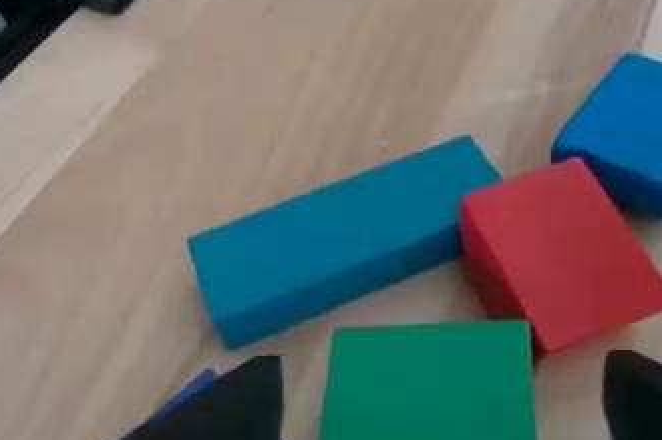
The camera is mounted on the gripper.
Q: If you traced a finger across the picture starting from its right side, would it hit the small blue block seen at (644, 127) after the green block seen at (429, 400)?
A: no
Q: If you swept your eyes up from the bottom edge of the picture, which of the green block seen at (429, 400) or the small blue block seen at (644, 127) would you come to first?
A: the green block
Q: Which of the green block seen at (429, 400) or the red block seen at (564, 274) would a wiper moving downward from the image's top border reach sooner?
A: the red block
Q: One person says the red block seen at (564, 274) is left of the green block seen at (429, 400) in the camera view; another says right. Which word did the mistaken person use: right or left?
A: left
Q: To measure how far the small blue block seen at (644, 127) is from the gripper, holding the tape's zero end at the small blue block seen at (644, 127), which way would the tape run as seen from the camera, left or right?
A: left
